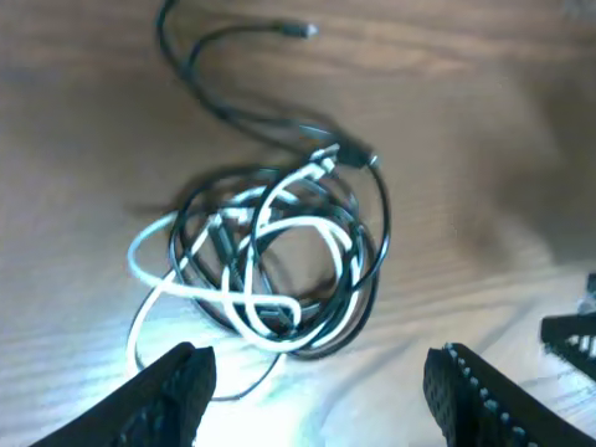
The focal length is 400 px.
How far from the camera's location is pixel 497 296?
0.292 metres

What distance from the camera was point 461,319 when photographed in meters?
0.281

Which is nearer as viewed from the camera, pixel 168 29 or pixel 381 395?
pixel 168 29

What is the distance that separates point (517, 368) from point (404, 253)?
0.135m

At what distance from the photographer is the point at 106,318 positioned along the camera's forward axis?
0.214 meters

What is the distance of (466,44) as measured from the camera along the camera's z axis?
0.936 feet

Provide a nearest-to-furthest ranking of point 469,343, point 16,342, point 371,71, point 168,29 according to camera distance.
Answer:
point 16,342 → point 168,29 → point 371,71 → point 469,343

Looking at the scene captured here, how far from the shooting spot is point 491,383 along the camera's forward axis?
0.237 feet

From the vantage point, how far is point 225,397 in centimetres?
23.2

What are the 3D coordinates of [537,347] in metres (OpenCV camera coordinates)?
(0.187, 0.097, 0.303)

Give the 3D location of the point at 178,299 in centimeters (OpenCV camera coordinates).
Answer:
(-6.5, 4.2, 22.4)

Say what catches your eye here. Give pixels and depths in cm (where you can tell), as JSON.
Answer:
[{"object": "black cable", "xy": [386, 234]}, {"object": "white cable", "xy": [154, 288]}, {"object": "small plug", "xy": [296, 31], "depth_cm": 24.5}]

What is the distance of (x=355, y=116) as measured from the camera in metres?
0.258

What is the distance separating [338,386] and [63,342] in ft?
0.511

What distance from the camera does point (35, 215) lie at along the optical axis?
0.672 feet

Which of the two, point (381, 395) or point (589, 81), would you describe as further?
point (589, 81)

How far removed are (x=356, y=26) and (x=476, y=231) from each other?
0.164m

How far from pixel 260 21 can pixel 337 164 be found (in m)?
0.096
